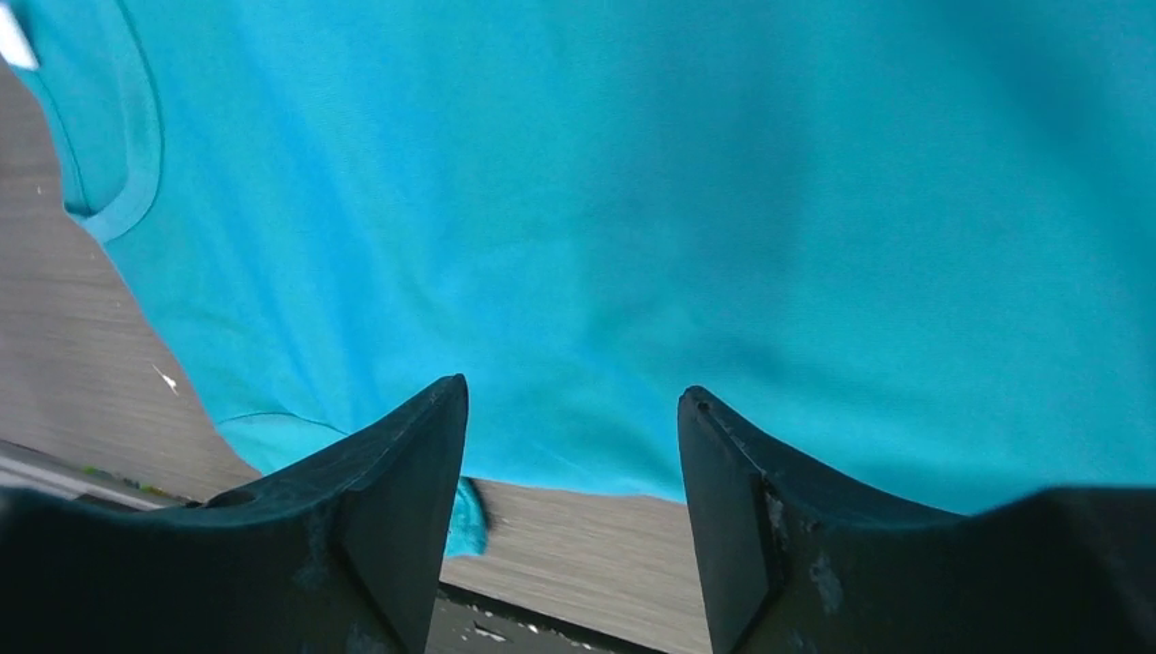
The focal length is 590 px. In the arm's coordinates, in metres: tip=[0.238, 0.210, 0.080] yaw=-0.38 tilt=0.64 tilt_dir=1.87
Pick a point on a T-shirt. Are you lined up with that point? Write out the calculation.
T-shirt: at (796, 203)
Spot straight below the gripper: (650, 314)
Error right in the image ≈ 0.043 m
Error up in the image ≈ 0.041 m
Image right, in the arm's axes = (cos(yaw), sin(yaw)) = (cos(-0.38), sin(-0.38)) = (0.929, -0.371)
Image up, in the arm's axes = (-sin(yaw), cos(yaw)) = (0.371, 0.929)
Move = error right × image right + error up × image up = 0.043 × (0.929, -0.371) + 0.041 × (0.371, 0.929) = (0.055, 0.022) m
Target = tip + move = (0.238, 0.210) + (0.055, 0.022) = (0.293, 0.232) m
Distance to move = √(0.055² + 0.022²) = 0.059 m
Lined up (within 0.02 m)? 0.059 ≥ 0.02, so no
